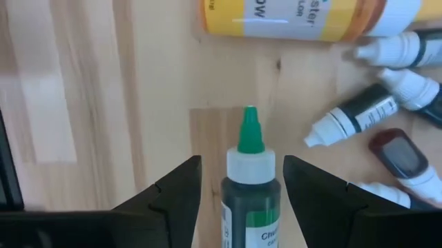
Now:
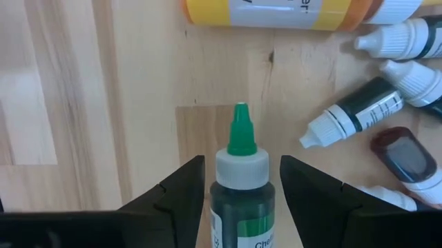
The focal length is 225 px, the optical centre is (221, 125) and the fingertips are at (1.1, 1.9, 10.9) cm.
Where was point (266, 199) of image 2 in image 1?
[272, 193]
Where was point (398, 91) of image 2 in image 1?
[393, 96]
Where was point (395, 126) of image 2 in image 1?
[391, 127]
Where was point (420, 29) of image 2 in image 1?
[413, 42]
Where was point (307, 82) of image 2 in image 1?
[311, 87]
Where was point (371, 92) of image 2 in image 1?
[369, 97]
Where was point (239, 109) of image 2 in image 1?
[248, 111]
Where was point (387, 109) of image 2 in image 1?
[383, 112]
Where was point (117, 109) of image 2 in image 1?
[134, 111]
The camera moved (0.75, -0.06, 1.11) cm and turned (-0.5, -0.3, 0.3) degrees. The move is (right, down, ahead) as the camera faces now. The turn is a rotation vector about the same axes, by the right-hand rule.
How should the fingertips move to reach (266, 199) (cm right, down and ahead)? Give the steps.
Match in image 1: (272, 193)
Lens distortion: small
Corrected for the turn = (272, 193) rotated by (0.5, 0.3, -0.3) degrees = (273, 191)
Parallax in y = 191 - 199 = -8 px, too small to triangulate
Depth by eye ≈ 10.5 cm
Right of the camera = (x - centre x) × depth / focal length = (266 - 221) × 10.5 / 225 = 2.1 cm
Down from the camera = (y - centre y) × depth / focal length = (199 - 125) × 10.5 / 225 = 3.5 cm
From the fingertips = (right, down, depth) - fingertips = (2.1, 3.5, 10.5) - (1.1, 1.9, 10.9) = (1.0, 1.6, -0.4) cm
Would closing now pinch that exact spot? maybe
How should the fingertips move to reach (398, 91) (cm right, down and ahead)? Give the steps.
Match in image 1: (393, 96)
Lens distortion: small
Corrected for the turn = (393, 96) rotated by (0.5, 0.3, -0.3) degrees = (395, 93)
Parallax in x = 395 - 398 = -3 px, too small to triangulate
Depth by eye ≈ 10.2 cm
Right of the camera = (x - centre x) × depth / focal length = (398 - 221) × 10.2 / 225 = 8.0 cm
Down from the camera = (y - centre y) × depth / focal length = (91 - 125) × 10.2 / 225 = -1.5 cm
From the fingertips = (right, down, depth) - fingertips = (8.0, -1.5, 10.2) - (1.1, 1.9, 10.9) = (6.9, -3.4, -0.7) cm
Would closing now pinch that exact spot? no
